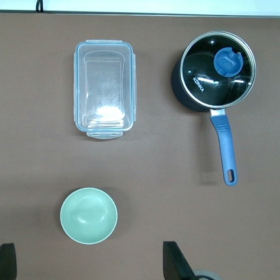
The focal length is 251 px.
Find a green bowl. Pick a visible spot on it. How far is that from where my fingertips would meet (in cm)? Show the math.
Where the fingertips would meet: pixel (89, 246), depth ≈ 16.4 cm
Green bowl: pixel (88, 215), depth ≈ 61.9 cm
Forward = object depth - fingertip depth = 61.9 - 16.4 = 45.5 cm
Right of the fingertips ≈ -3.2 cm
Down from the fingertips ≈ 8.9 cm
Straight-line distance = √(forward² + right² + down²) = √(45.5² + (-3.2)² + 8.9²) = 46.5 cm
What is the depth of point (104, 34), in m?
0.628
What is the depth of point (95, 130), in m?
0.591
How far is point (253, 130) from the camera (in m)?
0.638
